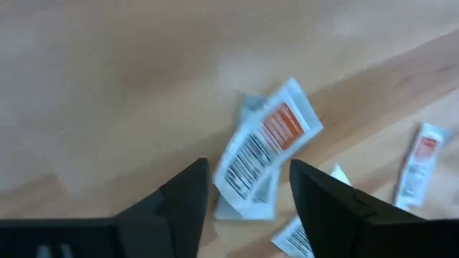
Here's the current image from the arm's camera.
Q: For a student exercise: find the displacement, in the gripper frame, from the fingertips to the white packet located at 275,132. Give it in inches.
A: right by 0.4 inches, then up by 0.6 inches, then forward by 0.4 inches
